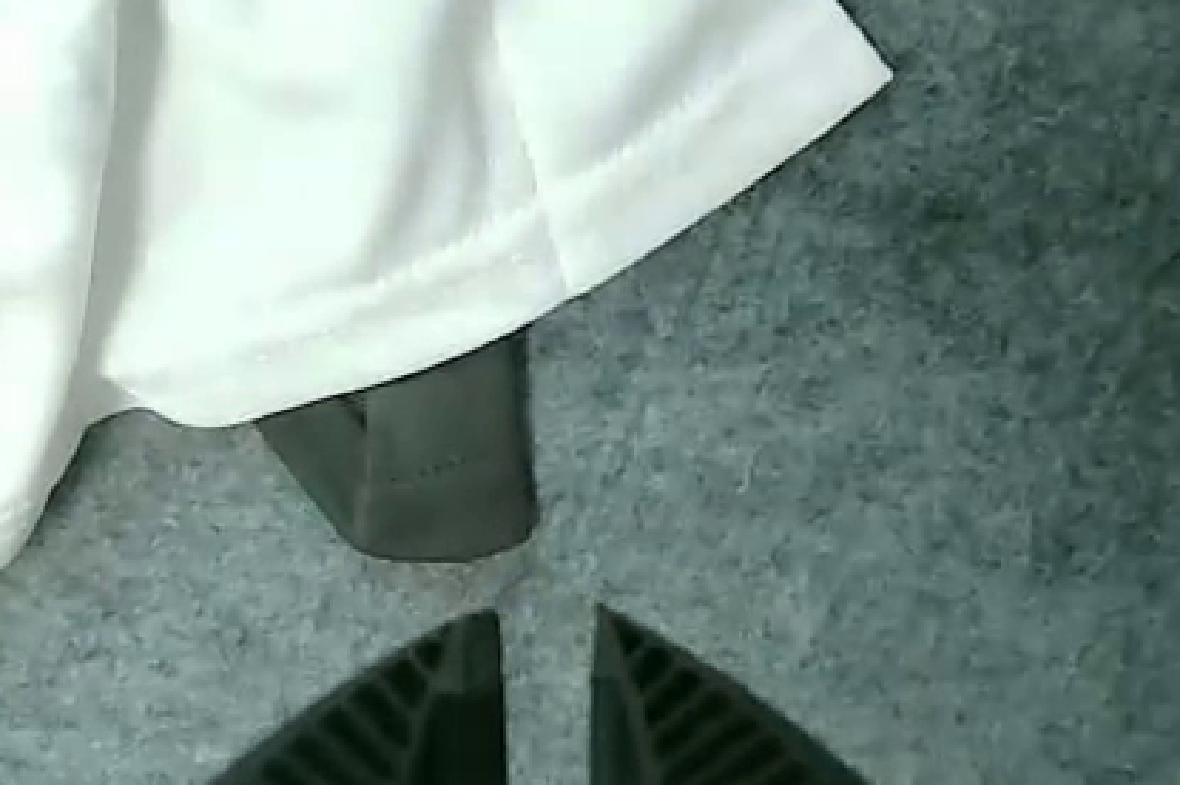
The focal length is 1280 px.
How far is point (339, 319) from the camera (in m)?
0.212
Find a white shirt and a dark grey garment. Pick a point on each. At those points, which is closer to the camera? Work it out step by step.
White shirt: pixel (98, 92), depth: about 18.5 cm
Dark grey garment: pixel (419, 465), depth: about 22.4 cm
Comparison: 18.5 < 22.4
Closer: white shirt
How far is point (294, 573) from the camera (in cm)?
24.1
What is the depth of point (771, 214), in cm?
22.4
